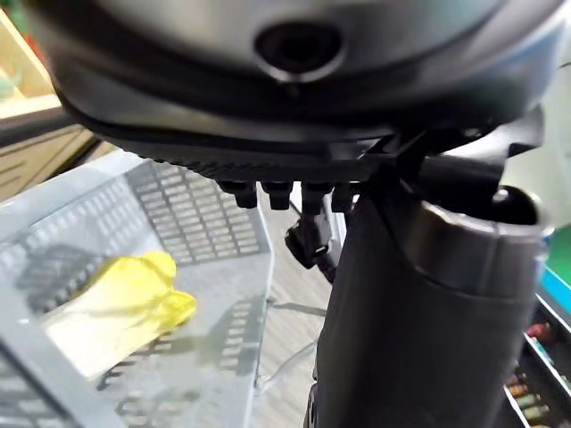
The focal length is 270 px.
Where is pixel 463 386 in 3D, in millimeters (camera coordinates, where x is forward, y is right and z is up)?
(53, 33, -31)

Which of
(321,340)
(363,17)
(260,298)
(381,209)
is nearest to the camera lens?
(363,17)

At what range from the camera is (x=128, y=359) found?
32.0 centimetres

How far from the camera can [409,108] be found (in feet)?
0.148

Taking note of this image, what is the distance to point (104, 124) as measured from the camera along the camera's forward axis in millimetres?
53

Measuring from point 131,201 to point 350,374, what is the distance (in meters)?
0.419

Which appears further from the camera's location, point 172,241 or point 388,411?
point 172,241

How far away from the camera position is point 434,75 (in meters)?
0.041

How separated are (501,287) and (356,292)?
1.11 inches

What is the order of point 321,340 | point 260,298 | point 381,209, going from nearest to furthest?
point 381,209 → point 321,340 → point 260,298

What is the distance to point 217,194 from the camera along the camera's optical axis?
39.7 centimetres

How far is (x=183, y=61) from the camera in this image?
41mm

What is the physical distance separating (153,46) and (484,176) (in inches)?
2.43

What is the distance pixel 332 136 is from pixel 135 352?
38.0cm

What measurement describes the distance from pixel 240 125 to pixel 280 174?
23mm

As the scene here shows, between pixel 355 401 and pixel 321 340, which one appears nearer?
pixel 355 401

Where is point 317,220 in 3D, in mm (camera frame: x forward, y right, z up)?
(242, 18, 7)

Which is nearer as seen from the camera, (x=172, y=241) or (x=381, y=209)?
(x=381, y=209)

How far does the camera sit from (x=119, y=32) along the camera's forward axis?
0.125ft

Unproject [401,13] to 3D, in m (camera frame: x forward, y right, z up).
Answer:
(0.037, 0.014, 0.030)

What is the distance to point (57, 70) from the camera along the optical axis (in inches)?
1.76

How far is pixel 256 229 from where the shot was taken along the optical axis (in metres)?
0.425

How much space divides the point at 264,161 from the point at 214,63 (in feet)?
0.076
